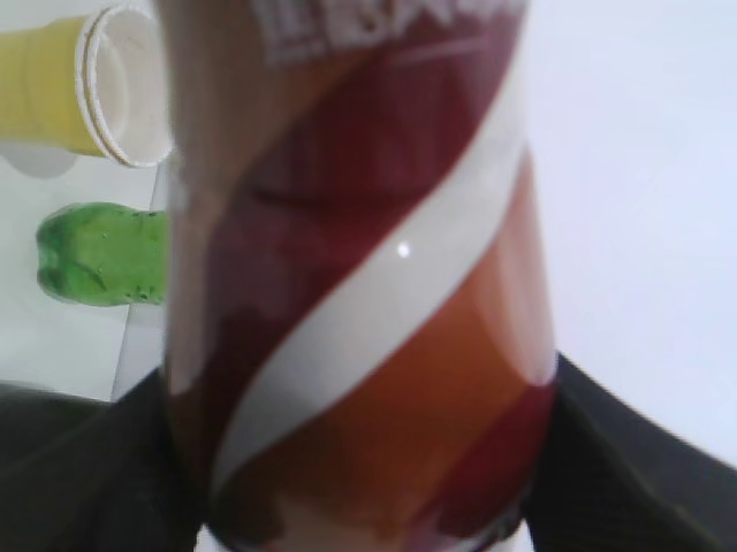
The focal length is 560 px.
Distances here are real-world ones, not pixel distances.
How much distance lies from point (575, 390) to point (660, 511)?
31 mm

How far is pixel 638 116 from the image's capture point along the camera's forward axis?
445 millimetres

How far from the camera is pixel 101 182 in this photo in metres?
0.391

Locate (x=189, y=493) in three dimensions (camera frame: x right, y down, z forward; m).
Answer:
(-0.030, 0.039, 0.094)

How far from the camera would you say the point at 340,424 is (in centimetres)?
6.9

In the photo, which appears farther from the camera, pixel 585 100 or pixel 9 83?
pixel 585 100

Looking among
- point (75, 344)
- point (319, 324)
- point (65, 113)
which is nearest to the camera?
point (319, 324)

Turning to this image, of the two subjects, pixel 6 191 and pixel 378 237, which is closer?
pixel 378 237

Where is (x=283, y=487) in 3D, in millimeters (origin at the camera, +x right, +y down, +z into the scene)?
(-11, 30, 73)

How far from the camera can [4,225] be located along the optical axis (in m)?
0.312

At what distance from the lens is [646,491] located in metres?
0.064

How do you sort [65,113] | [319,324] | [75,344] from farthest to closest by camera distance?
[75,344], [65,113], [319,324]

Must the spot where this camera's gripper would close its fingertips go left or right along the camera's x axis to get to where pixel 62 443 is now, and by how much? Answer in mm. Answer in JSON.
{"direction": "left", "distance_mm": 42}

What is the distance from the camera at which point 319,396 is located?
6.8 cm

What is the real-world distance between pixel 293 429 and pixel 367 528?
0.058 ft

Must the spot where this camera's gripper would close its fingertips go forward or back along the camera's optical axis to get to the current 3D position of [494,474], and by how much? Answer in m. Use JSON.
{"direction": "back", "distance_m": 0.041}

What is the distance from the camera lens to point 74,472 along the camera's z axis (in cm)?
7.2

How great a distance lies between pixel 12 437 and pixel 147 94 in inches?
7.44

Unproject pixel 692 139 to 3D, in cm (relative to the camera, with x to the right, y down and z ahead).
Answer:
(24.8, -8.9, 44.0)

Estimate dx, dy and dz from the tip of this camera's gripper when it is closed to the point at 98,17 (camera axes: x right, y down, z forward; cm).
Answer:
(-12.1, -13.2, 13.4)

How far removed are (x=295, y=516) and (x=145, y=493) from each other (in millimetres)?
22

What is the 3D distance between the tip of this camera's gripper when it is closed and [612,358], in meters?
0.434

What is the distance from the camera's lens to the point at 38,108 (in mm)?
255

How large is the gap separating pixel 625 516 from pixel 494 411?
0.063 feet

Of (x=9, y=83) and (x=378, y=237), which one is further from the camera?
(x=9, y=83)

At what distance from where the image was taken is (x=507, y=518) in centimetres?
8.6

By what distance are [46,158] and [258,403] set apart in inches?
13.15
